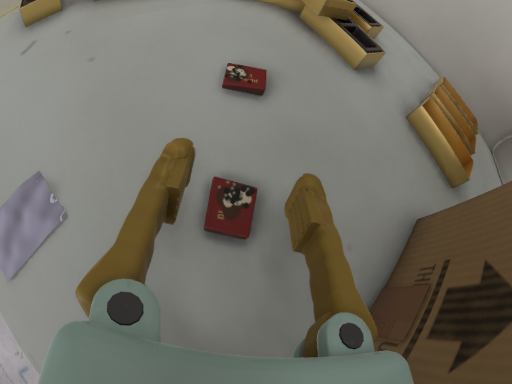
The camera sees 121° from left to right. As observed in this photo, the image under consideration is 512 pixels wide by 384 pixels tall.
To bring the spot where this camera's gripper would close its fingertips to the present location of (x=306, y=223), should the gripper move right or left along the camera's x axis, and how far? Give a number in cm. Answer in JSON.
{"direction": "right", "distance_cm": 3.0}

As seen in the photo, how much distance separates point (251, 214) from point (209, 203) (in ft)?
0.10

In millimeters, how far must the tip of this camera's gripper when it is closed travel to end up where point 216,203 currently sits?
34

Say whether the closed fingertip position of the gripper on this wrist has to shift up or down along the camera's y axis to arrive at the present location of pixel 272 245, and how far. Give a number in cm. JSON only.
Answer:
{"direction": "down", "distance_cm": 4.5}

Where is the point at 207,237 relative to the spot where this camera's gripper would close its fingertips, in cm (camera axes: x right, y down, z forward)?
(-2.5, 3.8, 2.4)

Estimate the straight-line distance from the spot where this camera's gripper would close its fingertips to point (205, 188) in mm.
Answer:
46

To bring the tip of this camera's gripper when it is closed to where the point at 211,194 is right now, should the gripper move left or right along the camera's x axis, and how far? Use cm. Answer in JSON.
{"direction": "left", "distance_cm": 2.3}

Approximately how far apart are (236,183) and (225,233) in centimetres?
3.7

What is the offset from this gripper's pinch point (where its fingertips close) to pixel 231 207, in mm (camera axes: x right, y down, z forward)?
(-9, 17, 27)

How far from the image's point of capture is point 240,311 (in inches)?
5.83

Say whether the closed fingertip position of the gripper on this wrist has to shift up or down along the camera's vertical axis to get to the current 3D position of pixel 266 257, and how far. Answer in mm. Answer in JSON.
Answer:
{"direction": "down", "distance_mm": 53}

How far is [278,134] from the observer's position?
0.20 metres

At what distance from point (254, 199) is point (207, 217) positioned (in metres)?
0.04

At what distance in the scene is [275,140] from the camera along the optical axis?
0.20 m

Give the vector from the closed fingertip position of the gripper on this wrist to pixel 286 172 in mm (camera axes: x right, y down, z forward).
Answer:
(32, -9, 59)

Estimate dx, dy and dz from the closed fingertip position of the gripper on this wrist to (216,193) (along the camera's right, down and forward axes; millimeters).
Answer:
(-19, 8, 28)

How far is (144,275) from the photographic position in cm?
7.0

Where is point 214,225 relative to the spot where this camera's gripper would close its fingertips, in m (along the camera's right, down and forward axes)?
(-0.019, 0.028, 0.017)

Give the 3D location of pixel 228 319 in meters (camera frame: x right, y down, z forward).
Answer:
(-0.018, 0.084, 0.144)

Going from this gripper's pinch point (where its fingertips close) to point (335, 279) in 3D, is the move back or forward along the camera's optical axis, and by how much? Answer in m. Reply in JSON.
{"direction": "back", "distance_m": 0.052}
